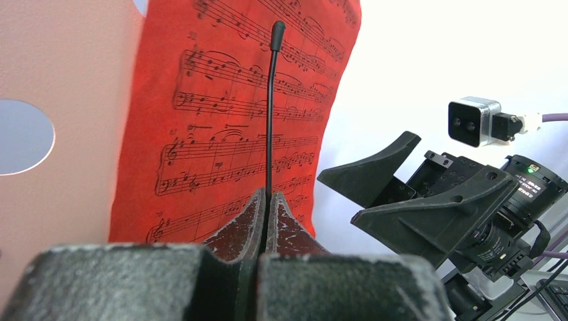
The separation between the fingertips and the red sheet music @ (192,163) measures 0.042 meters.
